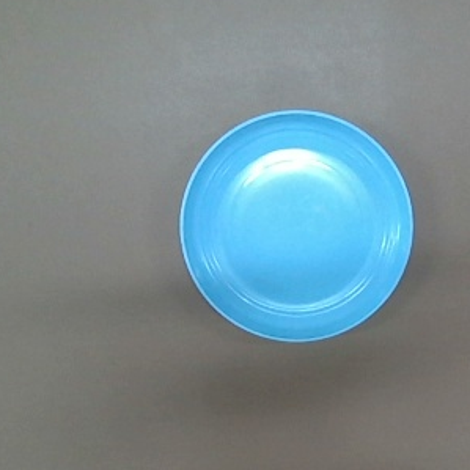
**Is the blue plate's width under 48 cm?**
Yes

